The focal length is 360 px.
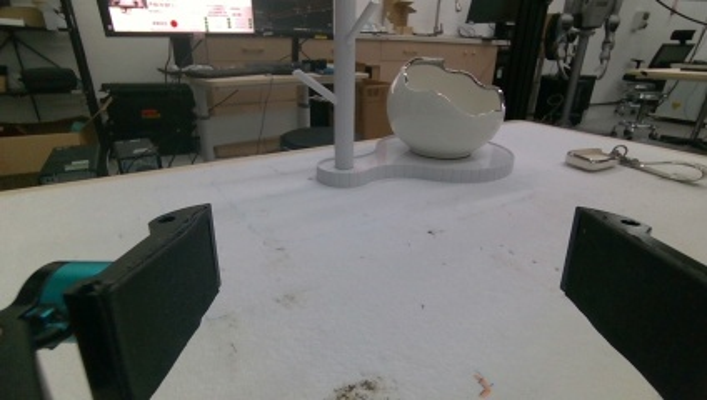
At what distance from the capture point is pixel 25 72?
6.725 feet

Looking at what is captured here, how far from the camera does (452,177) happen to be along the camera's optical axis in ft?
1.27

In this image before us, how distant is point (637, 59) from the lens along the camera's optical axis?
13.467 feet

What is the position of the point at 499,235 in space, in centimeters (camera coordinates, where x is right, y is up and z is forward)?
(11.3, -2.8, 28.0)

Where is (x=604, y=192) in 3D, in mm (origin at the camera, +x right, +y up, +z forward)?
(260, 8, 373)

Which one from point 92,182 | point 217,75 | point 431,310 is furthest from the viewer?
point 217,75

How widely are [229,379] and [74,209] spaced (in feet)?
0.81

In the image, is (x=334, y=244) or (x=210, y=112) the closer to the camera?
(x=334, y=244)

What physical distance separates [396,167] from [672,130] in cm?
435.1

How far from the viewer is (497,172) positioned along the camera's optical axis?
0.40 m

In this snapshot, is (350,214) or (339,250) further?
(350,214)

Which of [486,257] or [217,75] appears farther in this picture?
[217,75]

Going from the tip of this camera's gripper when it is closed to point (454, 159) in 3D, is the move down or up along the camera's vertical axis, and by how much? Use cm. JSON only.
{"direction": "up", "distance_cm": 5.5}

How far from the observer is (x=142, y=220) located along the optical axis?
0.953 ft

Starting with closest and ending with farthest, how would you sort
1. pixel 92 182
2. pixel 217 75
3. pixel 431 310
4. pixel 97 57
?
1. pixel 431 310
2. pixel 92 182
3. pixel 217 75
4. pixel 97 57

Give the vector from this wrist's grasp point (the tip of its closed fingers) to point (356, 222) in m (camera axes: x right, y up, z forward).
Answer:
(-0.008, -0.011, 0.183)

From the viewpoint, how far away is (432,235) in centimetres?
27.8

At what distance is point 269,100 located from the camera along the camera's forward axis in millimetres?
1932

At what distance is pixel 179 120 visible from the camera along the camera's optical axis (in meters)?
2.26

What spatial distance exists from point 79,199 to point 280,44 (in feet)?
7.39

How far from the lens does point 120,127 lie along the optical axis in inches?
87.44

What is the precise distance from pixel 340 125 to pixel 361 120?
80.63 inches

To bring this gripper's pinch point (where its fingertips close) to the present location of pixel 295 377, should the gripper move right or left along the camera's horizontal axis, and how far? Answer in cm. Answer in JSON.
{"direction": "left", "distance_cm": 3.5}

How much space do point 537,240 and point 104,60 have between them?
3.00m

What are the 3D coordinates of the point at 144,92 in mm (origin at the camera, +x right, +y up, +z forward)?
(-1254, 645, 2152)

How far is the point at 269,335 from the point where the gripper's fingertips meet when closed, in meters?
0.10

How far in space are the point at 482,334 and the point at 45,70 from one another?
2802 millimetres
